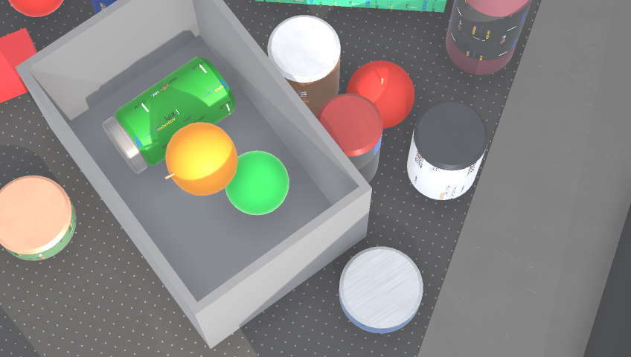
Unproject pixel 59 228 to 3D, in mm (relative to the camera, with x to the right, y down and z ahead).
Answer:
(-262, 52, 1322)

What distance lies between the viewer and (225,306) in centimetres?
120.5

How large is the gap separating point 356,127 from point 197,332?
0.270m

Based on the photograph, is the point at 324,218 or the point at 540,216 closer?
the point at 324,218

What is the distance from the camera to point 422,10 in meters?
1.433

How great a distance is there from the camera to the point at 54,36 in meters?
1.426

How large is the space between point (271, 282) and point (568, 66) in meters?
1.046

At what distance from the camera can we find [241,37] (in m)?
1.240

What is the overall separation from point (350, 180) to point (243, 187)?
0.143 metres

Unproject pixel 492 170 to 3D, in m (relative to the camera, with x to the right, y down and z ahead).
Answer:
(0.286, -0.013, 2.088)

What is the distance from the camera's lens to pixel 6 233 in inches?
52.01

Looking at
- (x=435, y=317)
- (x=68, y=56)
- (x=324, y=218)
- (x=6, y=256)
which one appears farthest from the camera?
(x=435, y=317)

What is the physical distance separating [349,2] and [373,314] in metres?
0.358

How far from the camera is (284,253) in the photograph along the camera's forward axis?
1185 mm

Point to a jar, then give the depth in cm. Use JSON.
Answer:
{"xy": [168, 112], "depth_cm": 132.1}

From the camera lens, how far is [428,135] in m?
1.272

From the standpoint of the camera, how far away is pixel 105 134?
138.8 cm

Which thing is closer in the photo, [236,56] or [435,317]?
[236,56]
